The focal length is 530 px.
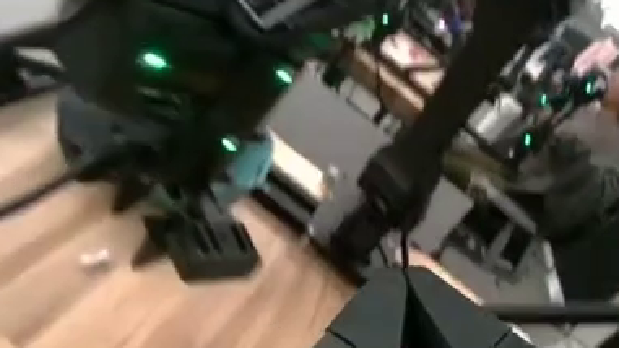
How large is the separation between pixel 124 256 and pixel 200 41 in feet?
0.89

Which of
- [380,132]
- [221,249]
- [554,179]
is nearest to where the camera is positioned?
[221,249]

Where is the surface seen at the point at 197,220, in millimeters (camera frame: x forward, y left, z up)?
(335, 69, -29)

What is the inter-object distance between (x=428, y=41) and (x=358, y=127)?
639mm

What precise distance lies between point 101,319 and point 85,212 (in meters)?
0.12

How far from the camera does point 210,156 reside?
33.0cm

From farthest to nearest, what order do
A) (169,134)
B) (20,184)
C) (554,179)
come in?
1. (554,179)
2. (20,184)
3. (169,134)

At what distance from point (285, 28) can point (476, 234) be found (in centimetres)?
193.6

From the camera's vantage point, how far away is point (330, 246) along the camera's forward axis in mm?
651

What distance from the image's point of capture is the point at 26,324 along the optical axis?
376 millimetres

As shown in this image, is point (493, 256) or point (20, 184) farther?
point (493, 256)

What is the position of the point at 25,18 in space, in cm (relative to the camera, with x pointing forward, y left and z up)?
(232.0, 116.7, 63.9)

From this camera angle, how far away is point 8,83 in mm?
519

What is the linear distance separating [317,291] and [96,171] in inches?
13.51

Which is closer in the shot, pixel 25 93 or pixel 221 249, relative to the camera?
pixel 221 249

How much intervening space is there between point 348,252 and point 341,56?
1077 millimetres

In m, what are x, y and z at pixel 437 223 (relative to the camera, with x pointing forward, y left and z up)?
(1.701, -0.426, -0.163)

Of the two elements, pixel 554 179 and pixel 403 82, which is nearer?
pixel 403 82

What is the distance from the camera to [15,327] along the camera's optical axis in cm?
36.9

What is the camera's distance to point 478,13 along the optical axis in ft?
1.54

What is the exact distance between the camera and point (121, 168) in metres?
0.31

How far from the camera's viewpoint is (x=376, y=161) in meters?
0.61

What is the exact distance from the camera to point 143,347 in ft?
1.36
